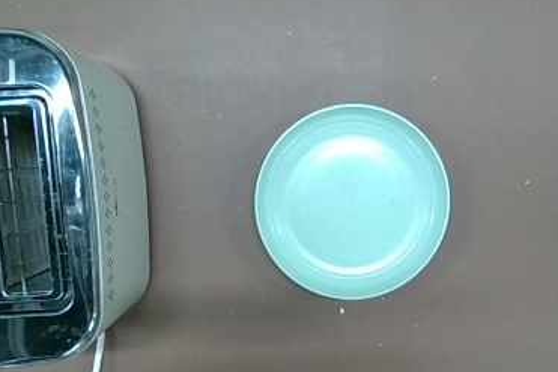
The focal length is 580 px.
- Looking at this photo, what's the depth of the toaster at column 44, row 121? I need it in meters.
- 0.414 m.
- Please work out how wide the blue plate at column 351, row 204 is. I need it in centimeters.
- 19.8 cm.
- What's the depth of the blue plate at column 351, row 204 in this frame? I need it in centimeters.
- 60.8 cm.
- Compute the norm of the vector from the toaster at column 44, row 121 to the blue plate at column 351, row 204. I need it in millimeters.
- 306 mm.
